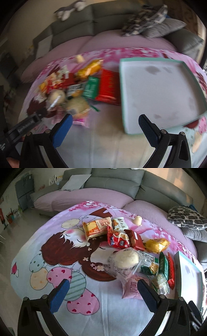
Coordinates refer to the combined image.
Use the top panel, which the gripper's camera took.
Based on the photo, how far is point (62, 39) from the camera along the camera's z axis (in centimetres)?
86.6

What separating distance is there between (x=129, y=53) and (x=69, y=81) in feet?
0.910

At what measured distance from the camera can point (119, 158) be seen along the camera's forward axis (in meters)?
0.117

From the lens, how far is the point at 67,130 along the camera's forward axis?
0.085 metres

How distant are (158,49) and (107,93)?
378 mm

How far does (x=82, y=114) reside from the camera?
159mm

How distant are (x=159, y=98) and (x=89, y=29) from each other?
1.059m

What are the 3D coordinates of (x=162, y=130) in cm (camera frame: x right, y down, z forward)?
(6.3, 4.3, 6.1)

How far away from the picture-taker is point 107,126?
0.169 meters

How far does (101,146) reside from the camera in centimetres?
14.2

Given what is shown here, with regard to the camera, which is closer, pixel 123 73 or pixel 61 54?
pixel 123 73

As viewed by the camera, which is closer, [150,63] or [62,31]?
[150,63]

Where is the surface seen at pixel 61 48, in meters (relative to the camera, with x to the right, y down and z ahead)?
(-0.480, -0.470, 0.698)

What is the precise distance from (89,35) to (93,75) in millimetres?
870

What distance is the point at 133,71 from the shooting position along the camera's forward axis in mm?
248

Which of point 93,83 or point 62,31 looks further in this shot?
point 62,31

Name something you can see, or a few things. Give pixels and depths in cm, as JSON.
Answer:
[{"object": "mint-rimmed tray", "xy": [122, 90], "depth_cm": 18.1}]

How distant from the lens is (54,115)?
0.215 meters
